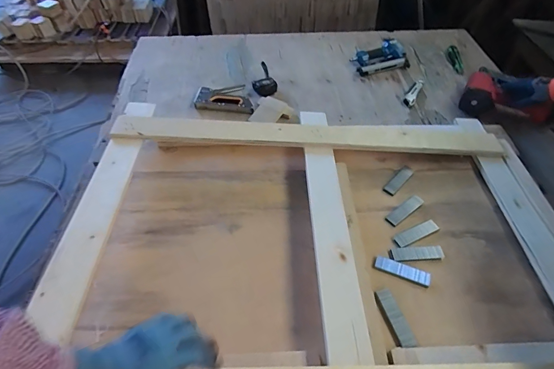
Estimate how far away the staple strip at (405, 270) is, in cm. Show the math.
Edges: (374, 260), (431, 282)
Real size ≈ 12.0 cm
Size in pixels = sqrt((431 - 374)^2 + (282 - 260)^2) = 61 px
Focal length ≈ 360 px
Depth = focal length * real size / size in pixels = 360 * 12.0 / 61 = 70.8 cm
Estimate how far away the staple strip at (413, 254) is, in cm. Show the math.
Edges: (389, 255), (443, 252)
Real size ≈ 11.2 cm
Size in pixels = sqrt((443 - 389)^2 + (255 - 252)^2) = 54 px
Depth = focal length * real size / size in pixels = 360 * 11.2 / 54 = 74.7 cm
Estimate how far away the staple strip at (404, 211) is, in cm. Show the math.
Edges: (388, 223), (420, 197)
Real size ≈ 9.4 cm
Size in pixels = sqrt((420 - 388)^2 + (223 - 197)^2) = 41 px
Depth = focal length * real size / size in pixels = 360 * 9.4 / 41 = 82.5 cm
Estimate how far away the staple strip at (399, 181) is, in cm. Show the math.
Edges: (410, 168), (386, 194)
Real size ≈ 8.6 cm
Size in pixels = sqrt((410 - 386)^2 + (194 - 168)^2) = 35 px
Depth = focal length * real size / size in pixels = 360 * 8.6 / 35 = 88.5 cm
